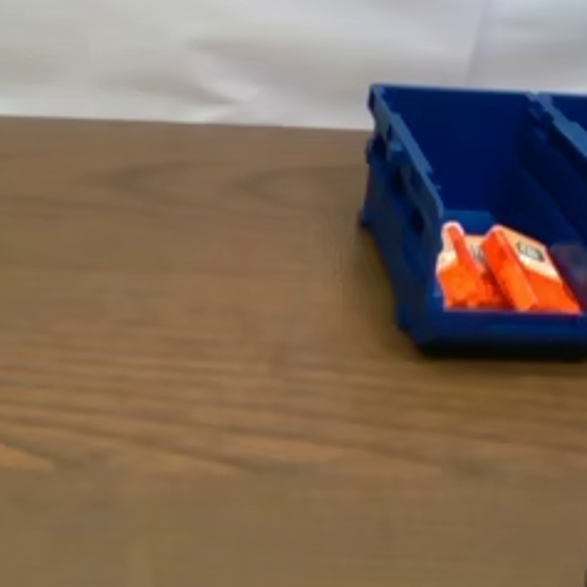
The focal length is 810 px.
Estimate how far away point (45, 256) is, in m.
0.447
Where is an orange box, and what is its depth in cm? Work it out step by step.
Position in the image: (518, 258)
Opposite edges: (499, 227), (547, 311)
Apparent size = sqrt((547 - 499)^2 + (311 - 227)^2) = 97 px
True size: about 4.8 cm
Depth = focal length * true size / apparent size = 810 * 4.8 / 97 = 40.1 cm
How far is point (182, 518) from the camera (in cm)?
30.2
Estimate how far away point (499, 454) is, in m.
0.338
